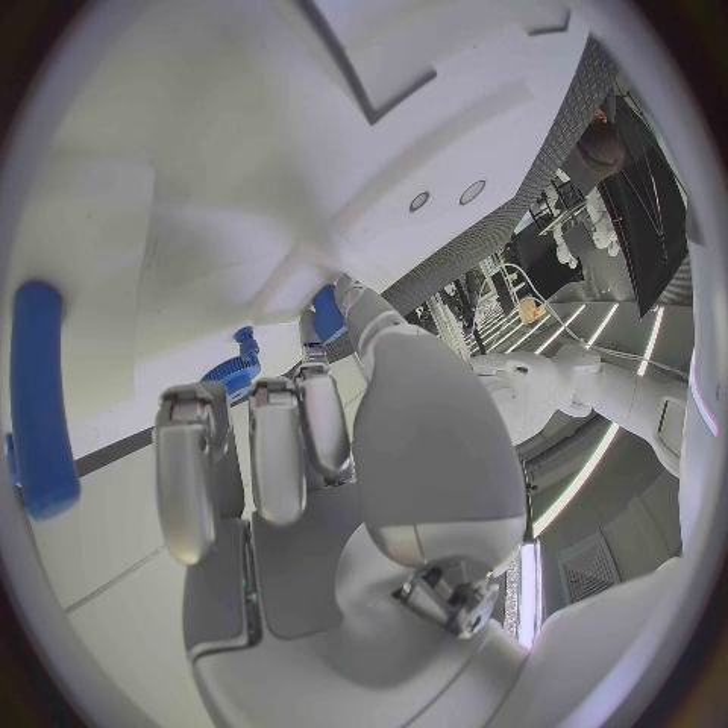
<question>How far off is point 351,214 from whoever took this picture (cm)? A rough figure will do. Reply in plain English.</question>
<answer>In camera coordinates, point 351,214 has a depth of 9 cm.</answer>
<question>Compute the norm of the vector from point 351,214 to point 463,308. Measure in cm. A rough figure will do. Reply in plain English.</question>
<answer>The distance separating point 351,214 and point 463,308 is roughly 72 cm.</answer>
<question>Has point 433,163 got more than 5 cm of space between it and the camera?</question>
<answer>yes</answer>
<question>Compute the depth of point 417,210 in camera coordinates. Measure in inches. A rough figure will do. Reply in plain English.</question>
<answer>The distance between the lens and point 417,210 is 4 in.</answer>
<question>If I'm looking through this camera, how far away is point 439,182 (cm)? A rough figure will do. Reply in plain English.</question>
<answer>The distance from the camera to point 439,182 is 9 cm.</answer>
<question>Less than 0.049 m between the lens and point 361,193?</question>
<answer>no</answer>
